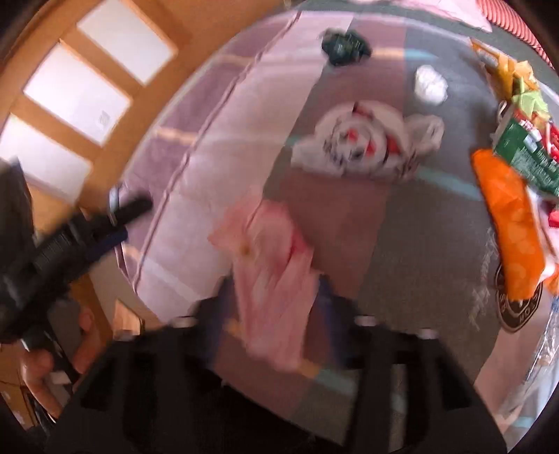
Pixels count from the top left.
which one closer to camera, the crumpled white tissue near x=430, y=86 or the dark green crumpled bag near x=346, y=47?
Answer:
The crumpled white tissue is closer.
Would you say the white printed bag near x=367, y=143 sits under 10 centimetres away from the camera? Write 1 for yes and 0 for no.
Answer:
0
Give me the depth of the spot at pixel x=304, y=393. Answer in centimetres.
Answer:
14.9 centimetres from the camera.
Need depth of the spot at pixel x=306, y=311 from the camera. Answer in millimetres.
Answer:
It's roughly 153 millimetres from the lens.
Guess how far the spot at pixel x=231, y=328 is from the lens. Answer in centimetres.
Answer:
About 19.2 centimetres.
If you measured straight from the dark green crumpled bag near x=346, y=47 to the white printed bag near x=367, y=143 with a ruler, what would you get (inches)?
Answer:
They're about 6.6 inches apart.
